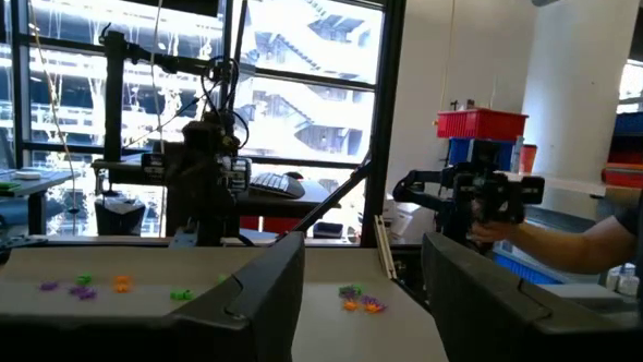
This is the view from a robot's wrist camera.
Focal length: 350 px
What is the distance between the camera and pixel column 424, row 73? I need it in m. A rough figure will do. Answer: 3.0
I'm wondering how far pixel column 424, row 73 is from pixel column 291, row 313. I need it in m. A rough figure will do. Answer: 3.1
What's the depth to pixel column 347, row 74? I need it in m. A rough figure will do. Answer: 3.3
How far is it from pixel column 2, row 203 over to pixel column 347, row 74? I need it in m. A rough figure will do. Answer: 2.9
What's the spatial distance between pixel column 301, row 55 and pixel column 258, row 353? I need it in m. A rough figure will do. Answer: 3.4
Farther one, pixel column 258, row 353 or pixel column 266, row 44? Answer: pixel column 266, row 44
